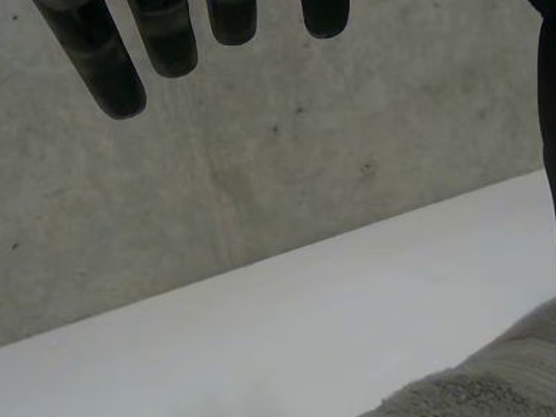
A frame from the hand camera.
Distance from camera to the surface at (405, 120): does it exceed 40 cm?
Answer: Yes.
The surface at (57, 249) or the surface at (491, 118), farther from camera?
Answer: The surface at (491, 118).
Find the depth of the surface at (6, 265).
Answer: Approximately 61.7 cm.
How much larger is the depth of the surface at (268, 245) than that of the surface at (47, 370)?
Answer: Approximately 16.4 cm.
